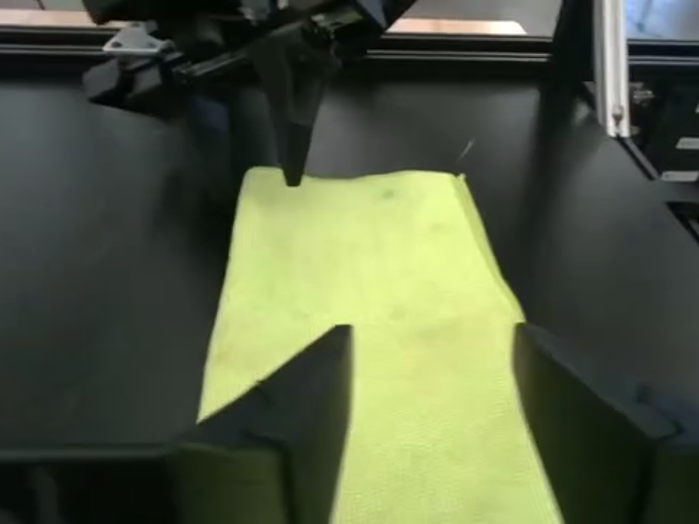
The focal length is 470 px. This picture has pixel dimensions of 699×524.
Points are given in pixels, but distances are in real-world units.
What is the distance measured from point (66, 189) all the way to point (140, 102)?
88 mm

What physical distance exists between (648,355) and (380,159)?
0.716 ft

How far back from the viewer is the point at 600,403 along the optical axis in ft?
0.218

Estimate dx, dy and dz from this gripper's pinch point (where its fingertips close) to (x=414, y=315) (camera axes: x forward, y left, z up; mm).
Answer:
(135, -14, -7)

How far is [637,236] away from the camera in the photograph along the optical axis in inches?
11.04

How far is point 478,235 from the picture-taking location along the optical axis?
0.287 metres

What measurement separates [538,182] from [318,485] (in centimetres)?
30.1

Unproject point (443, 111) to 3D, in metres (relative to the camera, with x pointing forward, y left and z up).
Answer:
(0.404, -0.082, 0.130)

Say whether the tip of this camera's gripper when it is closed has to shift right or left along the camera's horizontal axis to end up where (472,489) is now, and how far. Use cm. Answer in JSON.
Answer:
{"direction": "right", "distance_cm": 2.8}

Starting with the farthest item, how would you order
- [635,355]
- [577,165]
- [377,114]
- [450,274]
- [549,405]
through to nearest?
[377,114] > [577,165] > [450,274] > [635,355] > [549,405]

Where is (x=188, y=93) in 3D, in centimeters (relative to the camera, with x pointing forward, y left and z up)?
(30.8, 10.1, 10.6)

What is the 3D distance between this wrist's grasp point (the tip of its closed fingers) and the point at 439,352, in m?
0.122

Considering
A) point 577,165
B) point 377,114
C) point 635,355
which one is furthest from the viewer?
point 377,114

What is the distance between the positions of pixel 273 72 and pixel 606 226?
22.3cm

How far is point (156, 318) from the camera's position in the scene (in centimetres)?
25.0

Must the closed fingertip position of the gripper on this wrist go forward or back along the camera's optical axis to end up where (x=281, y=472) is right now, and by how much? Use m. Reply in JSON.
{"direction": "back", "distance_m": 0.049}

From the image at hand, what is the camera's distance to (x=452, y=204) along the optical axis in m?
0.309

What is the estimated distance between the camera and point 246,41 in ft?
0.887

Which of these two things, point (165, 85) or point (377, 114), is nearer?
point (165, 85)

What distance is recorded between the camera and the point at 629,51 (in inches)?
17.89

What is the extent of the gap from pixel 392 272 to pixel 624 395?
0.653 ft

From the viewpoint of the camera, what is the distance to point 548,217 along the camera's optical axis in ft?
0.973

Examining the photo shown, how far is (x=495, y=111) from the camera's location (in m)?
0.403

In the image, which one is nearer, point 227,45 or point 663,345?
point 663,345

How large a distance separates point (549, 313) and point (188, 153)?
0.275m

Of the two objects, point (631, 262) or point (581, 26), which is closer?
point (631, 262)

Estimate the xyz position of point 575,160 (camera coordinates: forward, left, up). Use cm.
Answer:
(34.5, -17.3, 7.7)
